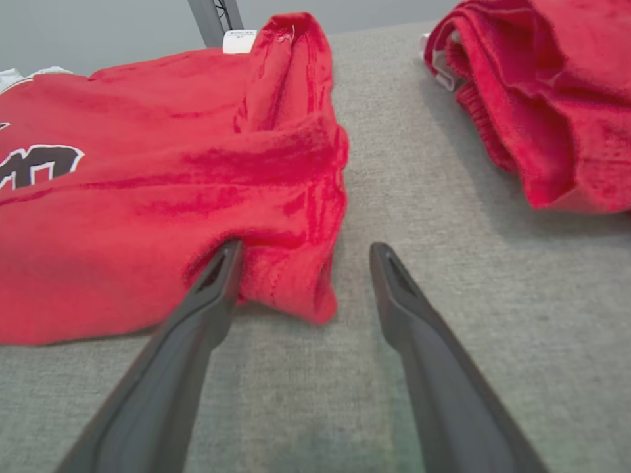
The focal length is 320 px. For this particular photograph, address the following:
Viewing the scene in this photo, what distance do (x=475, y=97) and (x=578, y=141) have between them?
59mm

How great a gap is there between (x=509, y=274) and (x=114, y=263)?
134mm

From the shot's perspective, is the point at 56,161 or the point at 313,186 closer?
the point at 313,186

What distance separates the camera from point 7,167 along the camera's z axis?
178 millimetres

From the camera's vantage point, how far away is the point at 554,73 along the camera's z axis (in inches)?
3.85

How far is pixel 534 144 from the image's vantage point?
4.08 inches

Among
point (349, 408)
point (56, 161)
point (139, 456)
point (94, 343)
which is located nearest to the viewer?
point (139, 456)

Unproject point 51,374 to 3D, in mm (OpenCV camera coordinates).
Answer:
(-92, 48, 108)

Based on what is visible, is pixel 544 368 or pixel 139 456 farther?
pixel 544 368

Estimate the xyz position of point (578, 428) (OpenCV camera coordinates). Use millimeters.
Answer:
(70, 52, 85)

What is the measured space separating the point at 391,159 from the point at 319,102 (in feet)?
0.203

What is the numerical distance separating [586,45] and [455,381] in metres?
0.103

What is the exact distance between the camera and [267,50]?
0.217 metres

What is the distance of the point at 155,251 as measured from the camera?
105 millimetres

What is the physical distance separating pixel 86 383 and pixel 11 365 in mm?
35

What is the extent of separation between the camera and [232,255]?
96mm

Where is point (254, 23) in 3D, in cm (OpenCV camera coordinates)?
(-9.8, -34.1, 50.6)

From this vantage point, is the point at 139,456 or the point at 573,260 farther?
the point at 573,260

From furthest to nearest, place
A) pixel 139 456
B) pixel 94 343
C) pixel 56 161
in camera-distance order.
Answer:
pixel 56 161
pixel 94 343
pixel 139 456

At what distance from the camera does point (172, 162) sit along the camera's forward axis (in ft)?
0.389

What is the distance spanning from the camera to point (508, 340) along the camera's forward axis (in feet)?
0.323

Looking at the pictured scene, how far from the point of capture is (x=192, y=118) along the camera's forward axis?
190mm

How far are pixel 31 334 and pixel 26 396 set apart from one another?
0.077 ft
